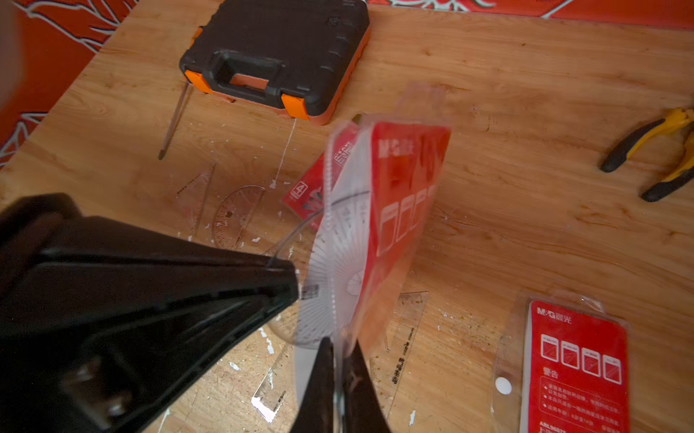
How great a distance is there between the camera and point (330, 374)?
0.07 metres

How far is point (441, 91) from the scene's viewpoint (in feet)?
1.15

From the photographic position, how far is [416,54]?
15.15 inches

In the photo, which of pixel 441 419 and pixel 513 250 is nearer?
pixel 441 419

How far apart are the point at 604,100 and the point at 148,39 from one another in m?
0.82

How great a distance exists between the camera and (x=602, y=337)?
0.22 m

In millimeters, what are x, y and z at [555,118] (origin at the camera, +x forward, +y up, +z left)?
(308, 109, -274)

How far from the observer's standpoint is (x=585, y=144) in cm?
29.0

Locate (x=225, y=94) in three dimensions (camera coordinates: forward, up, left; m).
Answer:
(0.394, 0.176, 0.185)

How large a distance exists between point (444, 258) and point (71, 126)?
0.71 metres

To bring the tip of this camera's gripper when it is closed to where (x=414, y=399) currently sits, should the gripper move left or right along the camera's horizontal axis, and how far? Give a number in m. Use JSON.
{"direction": "right", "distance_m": 0.072}

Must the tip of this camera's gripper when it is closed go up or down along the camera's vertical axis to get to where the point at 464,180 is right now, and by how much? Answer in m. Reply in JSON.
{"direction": "up", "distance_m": 0.086}

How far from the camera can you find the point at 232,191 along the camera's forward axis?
35.9 cm

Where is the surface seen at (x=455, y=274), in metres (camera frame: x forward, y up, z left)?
(0.268, -0.066, -0.128)

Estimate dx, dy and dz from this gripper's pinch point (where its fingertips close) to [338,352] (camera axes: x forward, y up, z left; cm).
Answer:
(-1.3, 0.6, 0.1)

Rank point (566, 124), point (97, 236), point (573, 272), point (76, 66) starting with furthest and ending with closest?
point (76, 66) → point (566, 124) → point (573, 272) → point (97, 236)

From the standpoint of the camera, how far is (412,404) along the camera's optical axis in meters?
0.23

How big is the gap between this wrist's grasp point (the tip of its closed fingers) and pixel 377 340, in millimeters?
186

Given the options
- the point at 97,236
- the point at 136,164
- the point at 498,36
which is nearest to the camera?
the point at 97,236

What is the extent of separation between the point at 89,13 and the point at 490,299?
945 mm

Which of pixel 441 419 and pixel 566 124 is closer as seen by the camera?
pixel 441 419

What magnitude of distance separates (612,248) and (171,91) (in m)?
0.69

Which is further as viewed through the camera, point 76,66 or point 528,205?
point 76,66

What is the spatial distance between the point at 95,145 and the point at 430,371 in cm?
63.3

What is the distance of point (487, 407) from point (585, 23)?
19.23 inches

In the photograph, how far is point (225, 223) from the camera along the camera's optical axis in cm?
34.3

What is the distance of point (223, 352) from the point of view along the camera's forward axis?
0.10m
